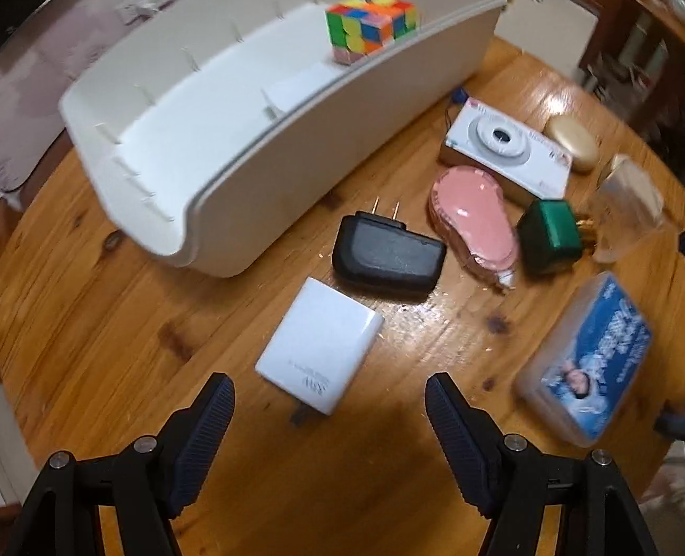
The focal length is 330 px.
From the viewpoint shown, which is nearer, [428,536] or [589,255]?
[428,536]

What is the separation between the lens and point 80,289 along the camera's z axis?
0.666 ft

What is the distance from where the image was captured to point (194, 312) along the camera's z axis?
18.7 cm

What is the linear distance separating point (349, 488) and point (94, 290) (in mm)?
233

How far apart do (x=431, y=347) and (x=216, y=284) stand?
133 mm

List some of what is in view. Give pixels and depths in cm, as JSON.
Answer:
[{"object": "gold round case", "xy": [574, 142], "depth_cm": 18.1}, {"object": "blue floss box", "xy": [590, 358], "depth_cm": 12.6}, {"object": "table", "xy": [115, 311], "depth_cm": 19.3}, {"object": "black plug adapter", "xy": [387, 255], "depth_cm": 16.1}, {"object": "colourful puzzle cube", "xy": [371, 26], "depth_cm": 18.2}, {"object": "white bin", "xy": [305, 153], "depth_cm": 14.5}]

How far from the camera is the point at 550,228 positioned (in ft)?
0.476

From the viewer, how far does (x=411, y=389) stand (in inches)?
6.44

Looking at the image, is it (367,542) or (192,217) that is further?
(367,542)

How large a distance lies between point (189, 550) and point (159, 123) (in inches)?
13.78

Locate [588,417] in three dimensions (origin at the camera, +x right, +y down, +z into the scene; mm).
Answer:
(127, 68, 118)

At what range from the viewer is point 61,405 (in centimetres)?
17.5

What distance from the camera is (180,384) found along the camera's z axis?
17.5 centimetres

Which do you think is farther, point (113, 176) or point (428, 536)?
point (113, 176)

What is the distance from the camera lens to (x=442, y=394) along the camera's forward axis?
9.7cm

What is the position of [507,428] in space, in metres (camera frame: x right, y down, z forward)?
(0.094, 0.083, 0.151)

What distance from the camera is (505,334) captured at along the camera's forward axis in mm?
167

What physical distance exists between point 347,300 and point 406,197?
0.275 feet
